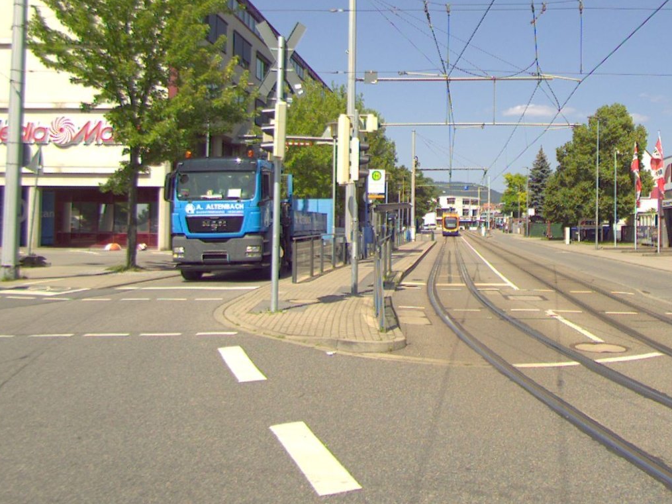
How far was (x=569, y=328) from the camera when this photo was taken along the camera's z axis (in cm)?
917

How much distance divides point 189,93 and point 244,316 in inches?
408

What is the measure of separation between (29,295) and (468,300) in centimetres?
799

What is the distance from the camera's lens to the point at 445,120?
2243cm

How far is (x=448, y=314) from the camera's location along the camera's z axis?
1071 centimetres

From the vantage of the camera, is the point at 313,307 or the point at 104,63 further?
the point at 104,63

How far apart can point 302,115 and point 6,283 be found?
26846 mm

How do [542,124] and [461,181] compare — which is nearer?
[542,124]

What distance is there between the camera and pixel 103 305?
11434 millimetres

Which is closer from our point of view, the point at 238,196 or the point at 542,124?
the point at 238,196

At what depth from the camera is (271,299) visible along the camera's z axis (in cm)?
1089

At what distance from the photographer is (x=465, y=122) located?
2236cm

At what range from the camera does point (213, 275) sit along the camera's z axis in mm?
17402

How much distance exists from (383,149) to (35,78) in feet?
82.9

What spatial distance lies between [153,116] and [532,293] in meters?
12.1

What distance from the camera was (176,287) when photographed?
14299 millimetres

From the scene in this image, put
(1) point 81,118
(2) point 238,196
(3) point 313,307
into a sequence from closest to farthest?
1. (3) point 313,307
2. (2) point 238,196
3. (1) point 81,118

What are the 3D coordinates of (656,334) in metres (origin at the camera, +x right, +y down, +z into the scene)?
(4.42, 1.12, 8.55)

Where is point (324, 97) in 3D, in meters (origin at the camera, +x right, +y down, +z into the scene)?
(-0.67, -9.26, 40.73)

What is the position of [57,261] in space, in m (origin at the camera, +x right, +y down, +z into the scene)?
(-8.22, 0.22, 21.18)

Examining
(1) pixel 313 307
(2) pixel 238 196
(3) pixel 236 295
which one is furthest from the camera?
(2) pixel 238 196

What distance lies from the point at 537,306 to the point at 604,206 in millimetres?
47752

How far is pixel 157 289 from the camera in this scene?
45.0 feet
